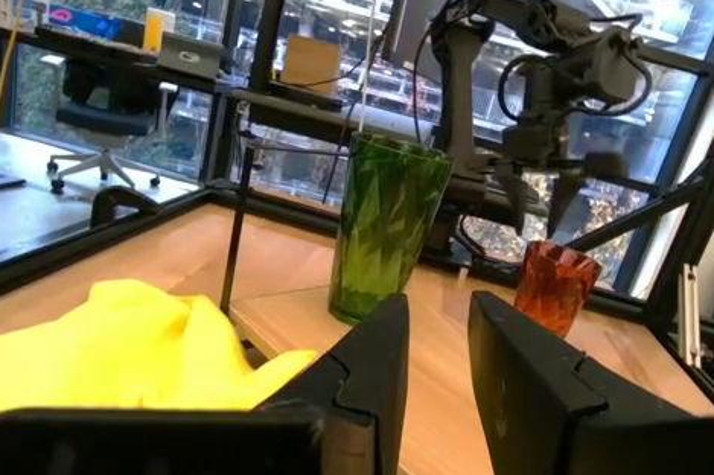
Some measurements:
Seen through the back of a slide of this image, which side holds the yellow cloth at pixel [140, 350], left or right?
right
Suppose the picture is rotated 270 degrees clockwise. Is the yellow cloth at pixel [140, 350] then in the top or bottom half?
bottom
